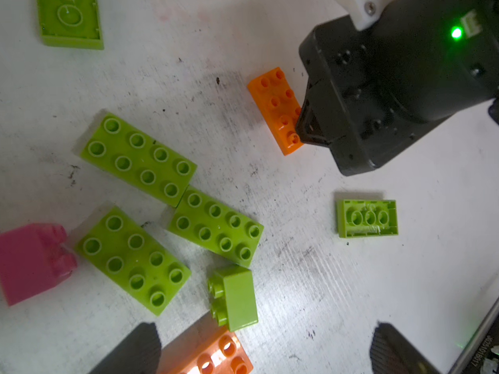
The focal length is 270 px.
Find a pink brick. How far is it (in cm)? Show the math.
Pixel: (29, 261)
Opposite edges: (20, 227), (45, 290)
Apparent span = sqrt((45 - 20)^2 + (290 - 227)^2) = 68 px
True span ≈ 3.1 cm
Depth = focal length * true span / apparent span = 270 * 3.1 / 68 = 12.3 cm
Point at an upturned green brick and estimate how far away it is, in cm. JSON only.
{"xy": [367, 219], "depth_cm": 24.6}
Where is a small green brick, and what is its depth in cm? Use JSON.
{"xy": [234, 297], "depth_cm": 16.5}
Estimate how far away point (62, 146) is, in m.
0.163
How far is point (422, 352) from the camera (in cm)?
26.5
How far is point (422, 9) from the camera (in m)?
0.108
